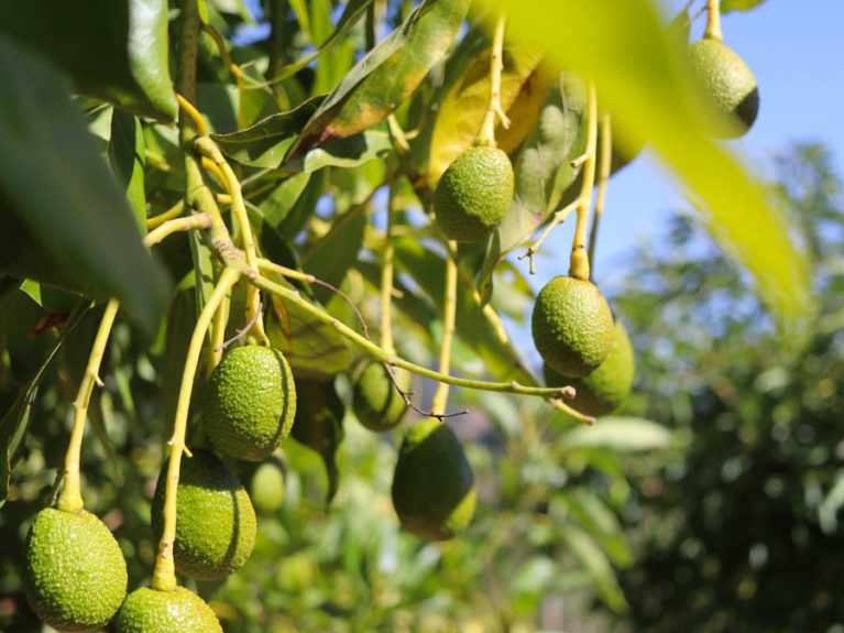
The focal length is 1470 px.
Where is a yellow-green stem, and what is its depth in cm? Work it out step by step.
Pixel: (179, 432)
Edge pixels: (154, 588), (227, 268)
Apparent span = √((227 − 154)² + (588 − 268)²) = 328 px
True span ≈ 16.2 cm
Depth = focal length × true span ÷ apparent span = 1470 × 16.2 ÷ 328 = 72.6 cm
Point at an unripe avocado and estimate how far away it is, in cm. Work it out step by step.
Pixel: (74, 570)
Edge pixels: (58, 510), (88, 630)
Apparent span = √((88 − 58)² + (630 − 510)²) = 124 px
True span ≈ 6.1 cm
Depth = focal length × true span ÷ apparent span = 1470 × 6.1 ÷ 124 = 72.3 cm
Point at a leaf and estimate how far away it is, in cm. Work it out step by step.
Pixel: (477, 101)
Edge pixels: (426, 179), (532, 45)
Apparent span = √((532 − 426)² + (179 − 45)²) = 171 px
True span ≈ 10.4 cm
Depth = focal length × true span ÷ apparent span = 1470 × 10.4 ÷ 171 = 89.4 cm
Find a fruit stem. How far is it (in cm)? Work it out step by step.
Pixel: (360, 338)
Edge pixels: (211, 247), (572, 395)
Apparent span = √((572 − 211)² + (395 − 247)²) = 390 px
True span ≈ 19.3 cm
Depth = focal length × true span ÷ apparent span = 1470 × 19.3 ÷ 390 = 72.7 cm
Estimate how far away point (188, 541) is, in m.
0.76
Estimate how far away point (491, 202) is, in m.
0.79
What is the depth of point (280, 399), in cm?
76.6
